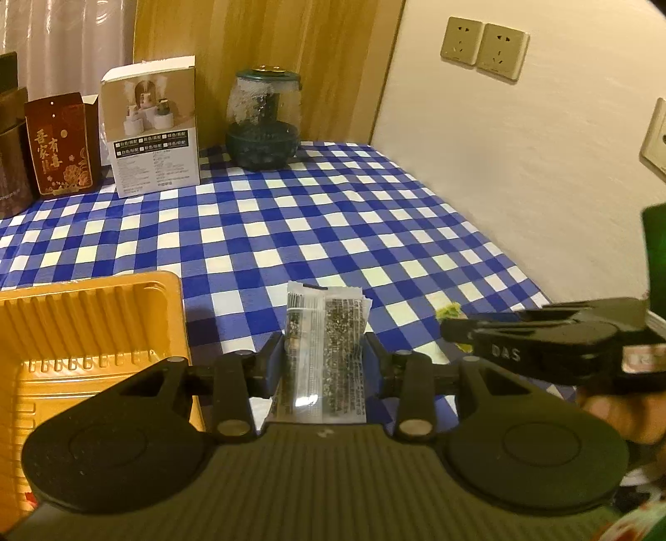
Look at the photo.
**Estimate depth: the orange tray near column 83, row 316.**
19 centimetres.

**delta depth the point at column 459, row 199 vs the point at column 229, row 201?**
9 centimetres.

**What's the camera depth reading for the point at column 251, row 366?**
10 centimetres.

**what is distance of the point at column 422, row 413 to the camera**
6 centimetres.

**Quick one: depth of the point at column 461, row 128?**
46 centimetres.

